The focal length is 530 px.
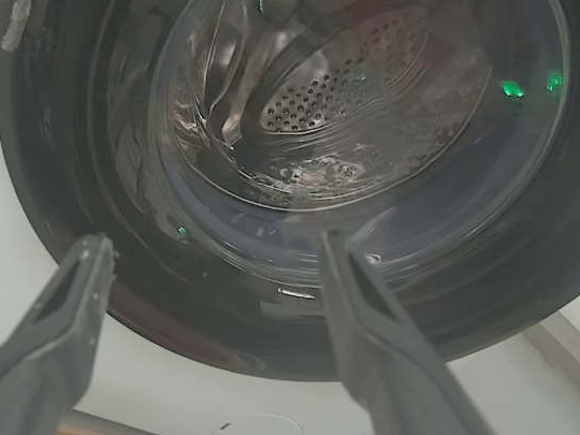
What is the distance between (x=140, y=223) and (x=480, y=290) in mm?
314

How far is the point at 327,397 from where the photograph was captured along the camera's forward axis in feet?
2.150

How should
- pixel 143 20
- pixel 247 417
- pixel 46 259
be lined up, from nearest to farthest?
pixel 143 20 → pixel 46 259 → pixel 247 417

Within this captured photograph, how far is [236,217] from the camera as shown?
0.493 metres

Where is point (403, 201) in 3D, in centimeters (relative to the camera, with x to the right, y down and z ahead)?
(10.7, -1.6, 52.6)

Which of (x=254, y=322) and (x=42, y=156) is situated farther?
(x=254, y=322)

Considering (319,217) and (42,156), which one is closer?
(42,156)

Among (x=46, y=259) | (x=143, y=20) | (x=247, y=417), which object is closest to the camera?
(x=143, y=20)

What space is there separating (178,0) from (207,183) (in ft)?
0.562

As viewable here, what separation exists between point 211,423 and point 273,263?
0.288 m

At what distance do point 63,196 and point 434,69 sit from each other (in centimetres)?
31.4

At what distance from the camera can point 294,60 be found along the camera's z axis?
1.423 feet

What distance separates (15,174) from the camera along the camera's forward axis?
0.369 metres

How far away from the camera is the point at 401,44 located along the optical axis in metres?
0.434

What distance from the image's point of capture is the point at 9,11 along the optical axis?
298 mm

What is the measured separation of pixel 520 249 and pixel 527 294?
0.048 m

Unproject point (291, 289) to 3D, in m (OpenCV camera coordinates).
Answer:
(0.000, 0.068, 0.505)

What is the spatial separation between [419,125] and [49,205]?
1.056 ft

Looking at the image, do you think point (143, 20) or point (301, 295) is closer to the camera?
point (143, 20)

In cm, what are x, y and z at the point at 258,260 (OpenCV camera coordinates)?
(-3.1, 4.0, 49.6)

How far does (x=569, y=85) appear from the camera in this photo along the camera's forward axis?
15.94 inches

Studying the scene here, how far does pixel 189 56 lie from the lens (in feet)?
1.284

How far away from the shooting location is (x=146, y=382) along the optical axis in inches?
23.69
